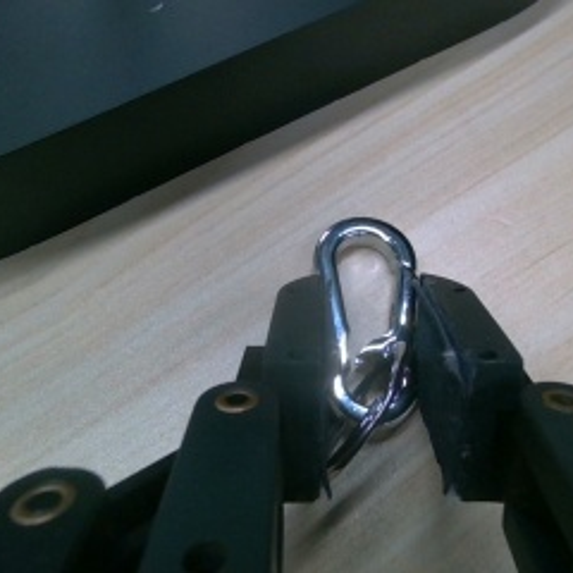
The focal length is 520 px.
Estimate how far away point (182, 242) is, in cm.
12.6
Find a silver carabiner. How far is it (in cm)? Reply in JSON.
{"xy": [380, 361], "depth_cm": 9.5}
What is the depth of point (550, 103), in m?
0.146
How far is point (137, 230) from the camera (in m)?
0.127
